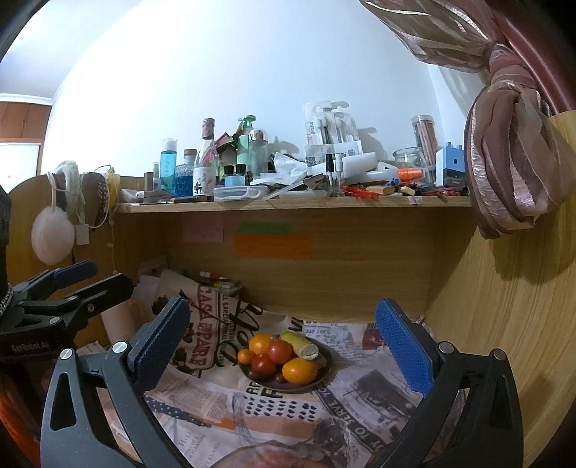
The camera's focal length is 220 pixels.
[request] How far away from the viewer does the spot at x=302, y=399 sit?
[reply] about 12.4 in
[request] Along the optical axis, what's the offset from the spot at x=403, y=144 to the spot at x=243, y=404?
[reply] about -5.9 in
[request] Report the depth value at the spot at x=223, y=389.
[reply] about 13.4 in
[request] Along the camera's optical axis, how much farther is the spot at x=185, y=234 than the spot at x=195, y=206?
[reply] about 10.7 in
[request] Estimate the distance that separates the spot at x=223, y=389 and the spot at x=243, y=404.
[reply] about 2.2 in
